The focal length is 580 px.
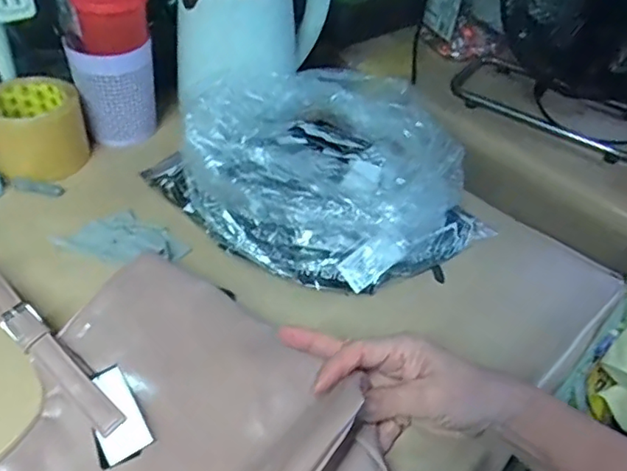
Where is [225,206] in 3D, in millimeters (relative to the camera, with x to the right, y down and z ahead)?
(-83, -27, 542)

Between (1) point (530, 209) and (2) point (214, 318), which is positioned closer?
(2) point (214, 318)

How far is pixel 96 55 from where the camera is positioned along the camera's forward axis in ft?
2.045

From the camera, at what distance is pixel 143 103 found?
67.3cm

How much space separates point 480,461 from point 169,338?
250 millimetres

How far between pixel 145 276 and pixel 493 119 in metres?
0.565

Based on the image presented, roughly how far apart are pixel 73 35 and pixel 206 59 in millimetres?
144

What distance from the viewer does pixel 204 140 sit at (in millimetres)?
532

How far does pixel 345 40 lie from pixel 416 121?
493mm

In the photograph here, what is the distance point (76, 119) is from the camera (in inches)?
25.40

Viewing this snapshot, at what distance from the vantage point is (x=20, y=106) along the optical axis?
65.2cm

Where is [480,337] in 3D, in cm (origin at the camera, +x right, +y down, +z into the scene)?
(16.0, 9.8, 56.0)

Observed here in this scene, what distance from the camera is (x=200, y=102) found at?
528mm

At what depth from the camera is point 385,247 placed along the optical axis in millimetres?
535

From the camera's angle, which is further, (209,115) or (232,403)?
(209,115)

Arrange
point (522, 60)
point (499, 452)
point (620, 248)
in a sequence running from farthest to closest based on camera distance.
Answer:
point (522, 60)
point (620, 248)
point (499, 452)

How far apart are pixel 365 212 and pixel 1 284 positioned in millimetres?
314

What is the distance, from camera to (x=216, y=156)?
0.536 meters

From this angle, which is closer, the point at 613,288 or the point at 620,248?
the point at 613,288

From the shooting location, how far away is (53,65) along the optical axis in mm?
753

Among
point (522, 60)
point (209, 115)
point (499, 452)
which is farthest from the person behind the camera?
point (522, 60)

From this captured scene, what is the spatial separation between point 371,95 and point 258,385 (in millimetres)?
350

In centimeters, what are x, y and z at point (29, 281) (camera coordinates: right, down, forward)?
(-25.6, 4.1, 51.3)
